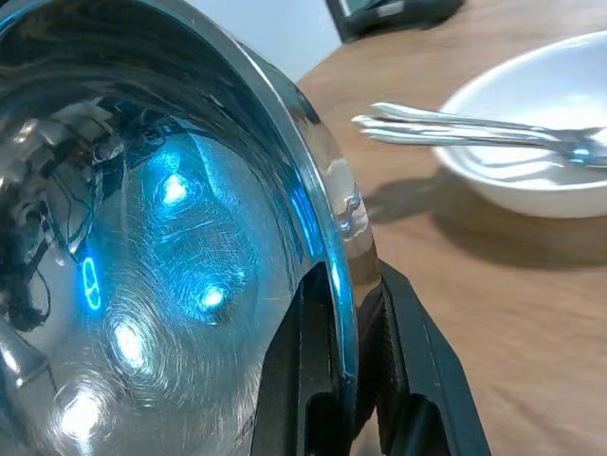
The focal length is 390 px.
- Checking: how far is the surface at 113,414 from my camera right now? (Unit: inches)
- roughly 5.5 in
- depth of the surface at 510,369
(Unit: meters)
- roughly 0.172 m
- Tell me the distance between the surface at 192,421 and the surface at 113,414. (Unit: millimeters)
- roughly 35 mm
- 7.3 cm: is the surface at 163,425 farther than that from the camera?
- yes
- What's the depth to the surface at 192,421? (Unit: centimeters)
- roughly 12.7 cm
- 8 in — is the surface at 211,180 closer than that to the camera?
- yes
